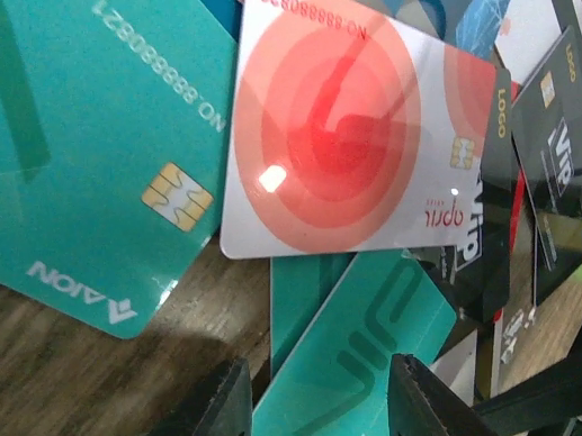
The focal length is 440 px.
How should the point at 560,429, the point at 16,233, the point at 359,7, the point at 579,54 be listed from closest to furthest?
the point at 16,233 → the point at 359,7 → the point at 579,54 → the point at 560,429

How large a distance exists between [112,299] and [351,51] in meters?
0.069

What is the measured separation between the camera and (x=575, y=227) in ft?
0.641

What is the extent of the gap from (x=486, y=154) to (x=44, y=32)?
0.396 feet

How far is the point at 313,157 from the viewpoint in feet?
0.308

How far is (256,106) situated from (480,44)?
7.8 cm

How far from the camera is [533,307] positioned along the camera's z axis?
0.183 meters

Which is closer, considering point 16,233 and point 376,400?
point 16,233

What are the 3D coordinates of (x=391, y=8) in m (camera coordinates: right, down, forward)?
(0.023, -0.048, 0.099)

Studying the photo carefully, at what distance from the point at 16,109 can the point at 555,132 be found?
0.174m

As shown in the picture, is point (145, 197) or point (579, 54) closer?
point (145, 197)

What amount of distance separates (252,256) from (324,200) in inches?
0.83

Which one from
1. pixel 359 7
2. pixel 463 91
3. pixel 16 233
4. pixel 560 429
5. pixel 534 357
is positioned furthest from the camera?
pixel 560 429

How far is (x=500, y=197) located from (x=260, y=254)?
0.319 feet

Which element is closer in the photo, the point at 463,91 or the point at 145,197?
the point at 145,197

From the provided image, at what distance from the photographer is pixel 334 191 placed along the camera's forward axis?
3.92 inches

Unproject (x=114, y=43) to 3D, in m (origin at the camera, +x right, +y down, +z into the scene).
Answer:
(-0.027, -0.027, 0.069)

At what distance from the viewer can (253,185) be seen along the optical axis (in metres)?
0.087

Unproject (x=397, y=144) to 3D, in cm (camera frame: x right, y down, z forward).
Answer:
(2.7, -1.8, 10.9)

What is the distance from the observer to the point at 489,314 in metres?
0.158

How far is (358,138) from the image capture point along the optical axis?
101mm

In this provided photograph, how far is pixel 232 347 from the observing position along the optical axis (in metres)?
0.095

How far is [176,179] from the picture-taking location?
7.8 cm
